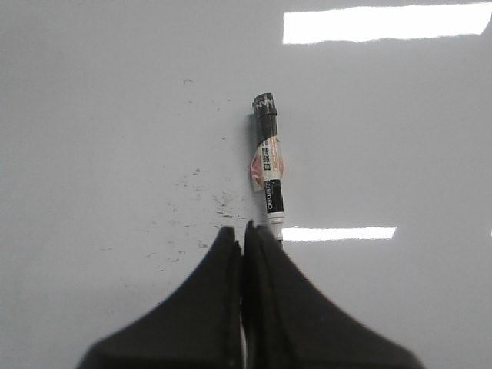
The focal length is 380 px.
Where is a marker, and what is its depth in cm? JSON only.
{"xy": [267, 165], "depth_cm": 32.7}
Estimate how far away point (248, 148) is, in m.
0.356
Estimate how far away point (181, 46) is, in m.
0.377
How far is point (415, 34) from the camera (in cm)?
37.9
